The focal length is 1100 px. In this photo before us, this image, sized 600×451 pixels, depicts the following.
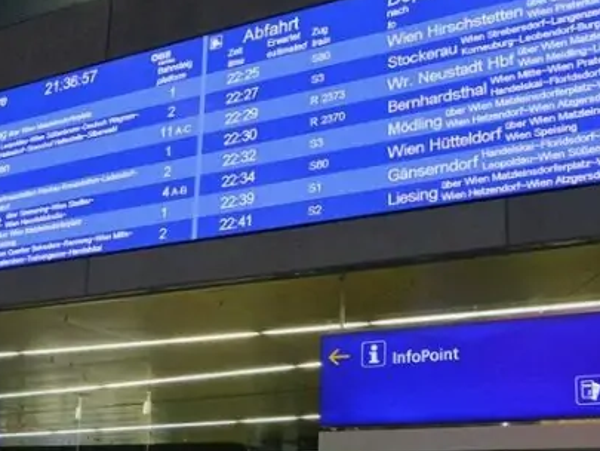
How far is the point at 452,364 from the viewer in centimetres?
547

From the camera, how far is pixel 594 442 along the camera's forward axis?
16.3ft

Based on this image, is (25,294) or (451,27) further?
(25,294)

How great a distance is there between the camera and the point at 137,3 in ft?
24.7

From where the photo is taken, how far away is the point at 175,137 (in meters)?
6.81

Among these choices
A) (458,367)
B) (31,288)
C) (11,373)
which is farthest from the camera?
(11,373)

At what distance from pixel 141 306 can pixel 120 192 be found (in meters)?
0.83

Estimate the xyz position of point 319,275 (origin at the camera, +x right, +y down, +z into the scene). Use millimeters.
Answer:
(101, 283, 6388)

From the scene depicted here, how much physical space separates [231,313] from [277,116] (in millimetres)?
1664

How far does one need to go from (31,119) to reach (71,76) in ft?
1.39

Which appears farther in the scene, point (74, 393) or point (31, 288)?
point (74, 393)

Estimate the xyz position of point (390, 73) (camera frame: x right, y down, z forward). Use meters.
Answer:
(0.49, -0.84, 6.19)

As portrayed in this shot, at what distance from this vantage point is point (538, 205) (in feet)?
18.7

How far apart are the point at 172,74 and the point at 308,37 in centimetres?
98

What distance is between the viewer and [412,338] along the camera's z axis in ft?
18.7

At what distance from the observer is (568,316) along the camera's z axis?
5.29 meters

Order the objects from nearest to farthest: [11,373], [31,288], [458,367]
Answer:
[458,367], [31,288], [11,373]

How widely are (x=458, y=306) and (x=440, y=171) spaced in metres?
1.48

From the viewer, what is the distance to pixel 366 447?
18.5 feet

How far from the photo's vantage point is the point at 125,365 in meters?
9.73

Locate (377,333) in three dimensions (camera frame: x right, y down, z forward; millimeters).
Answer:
(387, 554, 5818)

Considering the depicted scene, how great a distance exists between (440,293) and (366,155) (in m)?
1.10

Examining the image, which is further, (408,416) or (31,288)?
(31,288)
